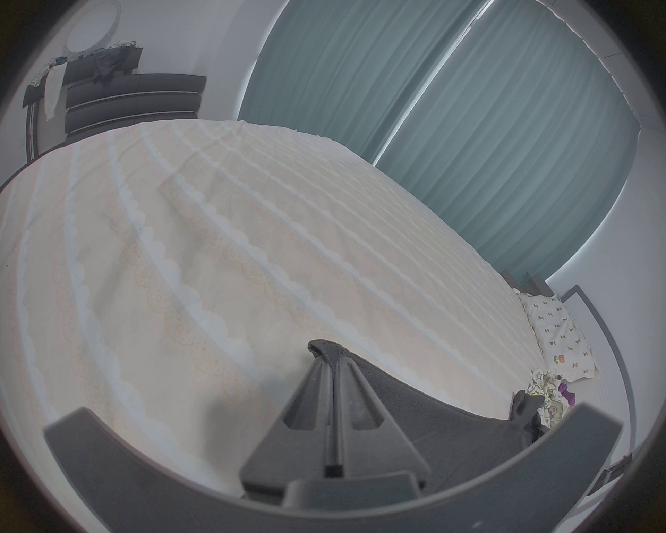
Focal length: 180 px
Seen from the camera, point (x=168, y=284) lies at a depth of 11 centimetres.
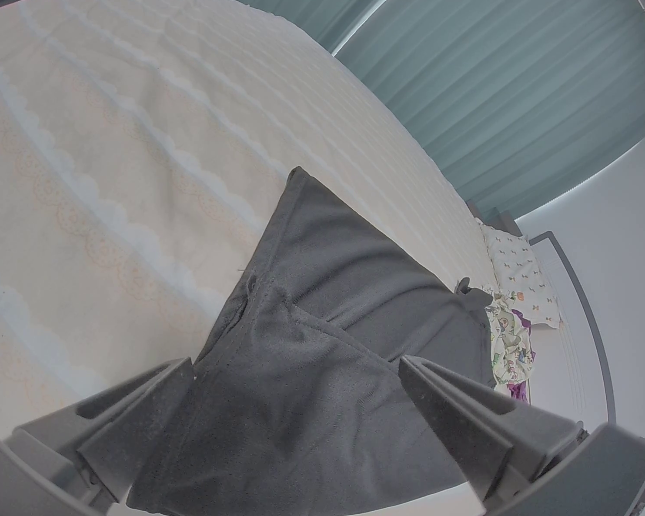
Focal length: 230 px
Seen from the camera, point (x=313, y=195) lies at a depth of 23 centimetres.
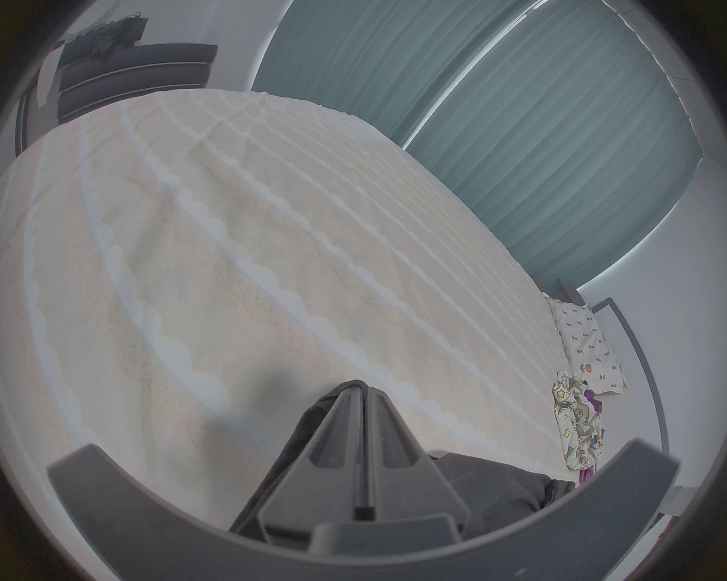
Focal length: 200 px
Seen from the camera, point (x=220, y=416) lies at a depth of 8 centimetres.
